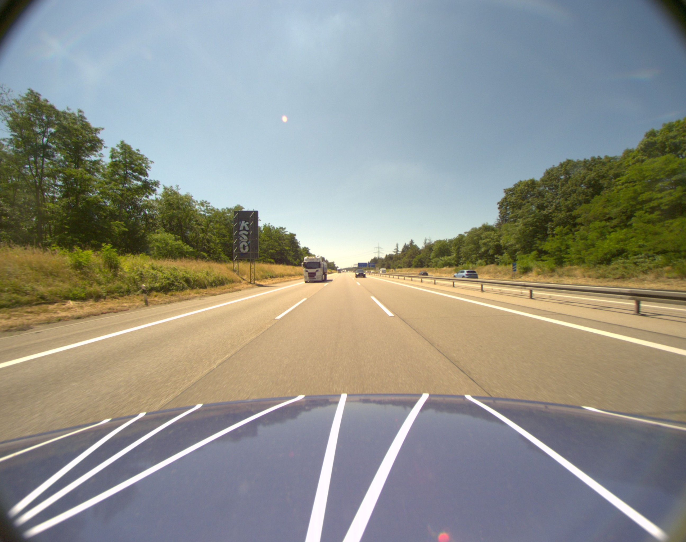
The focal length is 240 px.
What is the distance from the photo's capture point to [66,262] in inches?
474

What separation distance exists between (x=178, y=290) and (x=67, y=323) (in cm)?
815

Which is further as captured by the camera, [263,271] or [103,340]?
[263,271]

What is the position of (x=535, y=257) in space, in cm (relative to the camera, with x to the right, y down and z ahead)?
(3406, -290, 4283)

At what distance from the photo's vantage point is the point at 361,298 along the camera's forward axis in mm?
14095

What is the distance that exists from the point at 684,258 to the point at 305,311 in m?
35.2

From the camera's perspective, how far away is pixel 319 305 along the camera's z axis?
452 inches

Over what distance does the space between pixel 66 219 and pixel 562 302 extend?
3827 cm

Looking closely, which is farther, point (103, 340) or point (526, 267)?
point (526, 267)

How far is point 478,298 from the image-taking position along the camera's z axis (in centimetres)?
1234

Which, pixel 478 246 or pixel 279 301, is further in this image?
pixel 478 246

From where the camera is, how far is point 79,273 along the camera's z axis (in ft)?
39.7

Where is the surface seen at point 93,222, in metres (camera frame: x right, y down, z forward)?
(-26.35, -5.39, 25.25)

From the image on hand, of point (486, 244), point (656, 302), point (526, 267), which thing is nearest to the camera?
point (656, 302)

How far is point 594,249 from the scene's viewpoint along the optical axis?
29.3 meters

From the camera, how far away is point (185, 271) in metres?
19.1

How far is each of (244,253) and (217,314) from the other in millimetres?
21696

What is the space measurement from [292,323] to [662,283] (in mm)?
32933

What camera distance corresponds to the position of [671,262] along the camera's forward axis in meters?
22.7

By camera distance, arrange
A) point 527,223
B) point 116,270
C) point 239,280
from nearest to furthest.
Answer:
1. point 116,270
2. point 239,280
3. point 527,223

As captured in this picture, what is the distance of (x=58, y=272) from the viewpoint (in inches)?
447

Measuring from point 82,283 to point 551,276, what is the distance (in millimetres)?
47447

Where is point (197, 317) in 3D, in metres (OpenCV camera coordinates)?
(-5.77, 1.70, 9.44)
